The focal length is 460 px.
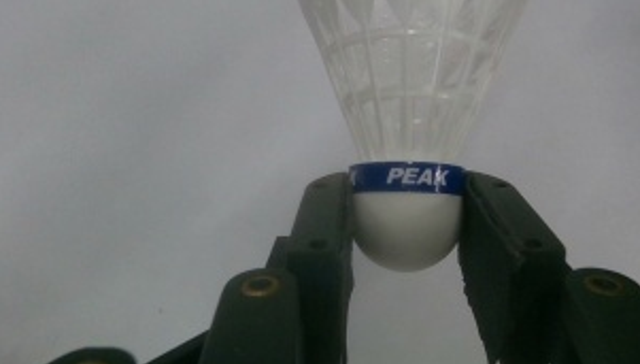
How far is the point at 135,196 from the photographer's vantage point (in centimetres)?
19.6

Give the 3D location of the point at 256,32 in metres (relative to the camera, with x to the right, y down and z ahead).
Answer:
(-0.031, -0.073, 0.229)

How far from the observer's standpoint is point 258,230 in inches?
7.97

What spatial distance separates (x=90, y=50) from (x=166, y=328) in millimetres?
124

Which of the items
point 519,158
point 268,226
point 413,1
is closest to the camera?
point 413,1

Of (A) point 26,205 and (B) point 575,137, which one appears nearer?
(A) point 26,205

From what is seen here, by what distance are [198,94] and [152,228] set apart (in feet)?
0.207

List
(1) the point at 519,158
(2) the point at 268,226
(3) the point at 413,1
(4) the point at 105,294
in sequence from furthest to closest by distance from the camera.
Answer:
(1) the point at 519,158, (2) the point at 268,226, (4) the point at 105,294, (3) the point at 413,1

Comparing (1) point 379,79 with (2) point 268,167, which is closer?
(1) point 379,79

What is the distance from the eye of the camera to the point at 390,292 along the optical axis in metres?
0.207

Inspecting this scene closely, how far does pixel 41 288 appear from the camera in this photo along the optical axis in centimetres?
18.0

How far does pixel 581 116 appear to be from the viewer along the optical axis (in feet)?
0.851

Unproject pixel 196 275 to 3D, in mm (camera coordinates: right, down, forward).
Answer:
(-50, 38, 192)

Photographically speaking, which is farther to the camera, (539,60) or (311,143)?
(539,60)

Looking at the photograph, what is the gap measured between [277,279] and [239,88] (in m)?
0.160

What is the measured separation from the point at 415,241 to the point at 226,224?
0.129m

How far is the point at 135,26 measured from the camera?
21.7 cm

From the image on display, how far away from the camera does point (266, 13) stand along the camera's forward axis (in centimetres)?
23.3

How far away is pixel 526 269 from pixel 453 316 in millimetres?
153

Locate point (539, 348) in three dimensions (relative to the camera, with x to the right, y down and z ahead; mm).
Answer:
(36, 27, 73)

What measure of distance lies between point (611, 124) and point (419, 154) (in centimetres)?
24.2

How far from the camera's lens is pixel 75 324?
179 mm

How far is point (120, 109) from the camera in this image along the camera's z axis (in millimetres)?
205
